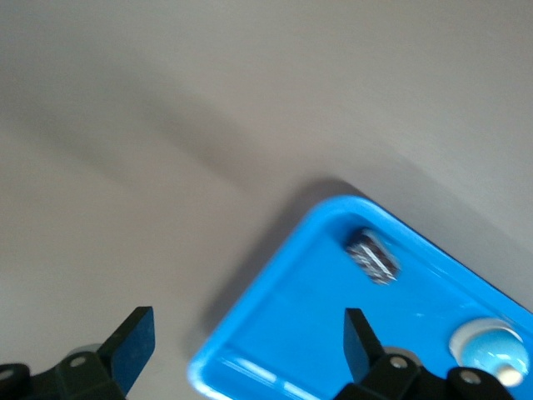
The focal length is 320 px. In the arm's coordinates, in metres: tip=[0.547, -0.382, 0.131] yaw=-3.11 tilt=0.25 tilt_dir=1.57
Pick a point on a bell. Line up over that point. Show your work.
Bell: at (490, 351)
Going straight down, the gripper lands at: (258, 221)
Offset right in the picture ≈ 0.212 m
Offset up in the picture ≈ -0.119 m
Picture right, in the arm's axes = (cos(yaw), sin(yaw)) = (cos(-3.11), sin(-3.11)) = (-1.000, -0.032)
Picture up, in the arm's axes = (-sin(yaw), cos(yaw)) = (0.032, -1.000)
Move = offset right × picture right + offset up × picture up = 0.212 × (-1.000, -0.032) + (-0.119) × (0.032, -1.000) = (-0.216, 0.112) m
Target = tip + move = (0.547, -0.382) + (-0.216, 0.112) = (0.331, -0.270) m
Length of the move = √((-0.216)² + 0.112²) = 0.243 m
Already lined up (within 0.02 m)? 0.243 ≥ 0.02, so no
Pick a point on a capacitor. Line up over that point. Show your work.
Capacitor: at (373, 256)
Going straight down, the gripper lands at: (258, 221)
Offset right in the picture ≈ 0.096 m
Offset up in the picture ≈ -0.020 m
Picture right, in the arm's axes = (cos(yaw), sin(yaw)) = (cos(-3.11), sin(-3.11)) = (-1.000, -0.032)
Picture up, in the arm's axes = (-sin(yaw), cos(yaw)) = (0.032, -1.000)
Move = offset right × picture right + offset up × picture up = 0.096 × (-1.000, -0.032) + (-0.020) × (0.032, -1.000) = (-0.097, 0.017) m
Target = tip + move = (0.547, -0.382) + (-0.097, 0.017) = (0.450, -0.365) m
Length of the move = √((-0.097)² + 0.017²) = 0.098 m
Already lined up (within 0.02 m)? 0.098 ≥ 0.02, so no
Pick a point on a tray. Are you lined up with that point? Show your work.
Tray: at (250, 332)
Going straight down, the gripper lands at: (258, 221)
Offset right in the picture ≈ -0.013 m
Offset up in the picture ≈ -0.124 m
Picture right, in the arm's axes = (cos(yaw), sin(yaw)) = (cos(-3.11), sin(-3.11)) = (-1.000, -0.032)
Picture up, in the arm's axes = (-sin(yaw), cos(yaw)) = (0.032, -1.000)
Move = offset right × picture right + offset up × picture up = -0.013 × (-1.000, -0.032) + (-0.124) × (0.032, -1.000) = (0.009, 0.124) m
Target = tip + move = (0.547, -0.382) + (0.009, 0.124) = (0.556, -0.258) m
Length of the move = √(0.009² + 0.124²) = 0.124 m
Lined up (within 0.02 m)? 0.124 ≥ 0.02, so no
